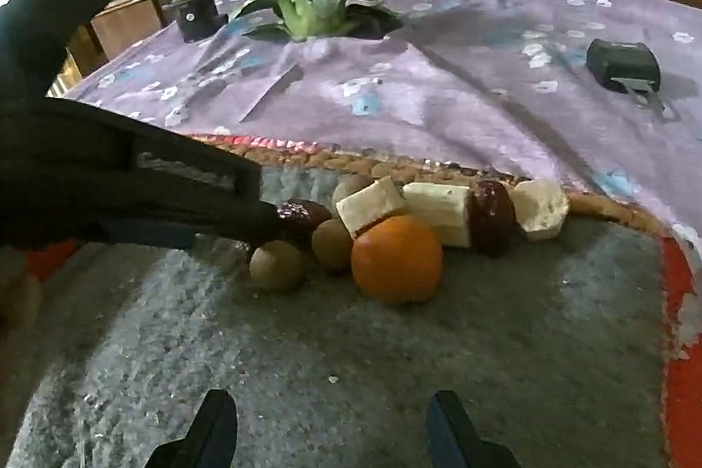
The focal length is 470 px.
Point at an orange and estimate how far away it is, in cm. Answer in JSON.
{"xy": [397, 256], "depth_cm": 16.5}
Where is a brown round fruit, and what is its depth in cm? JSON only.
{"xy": [329, 243], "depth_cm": 19.3}
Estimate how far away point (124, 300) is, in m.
0.22
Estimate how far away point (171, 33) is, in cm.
59.3
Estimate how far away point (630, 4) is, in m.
0.37
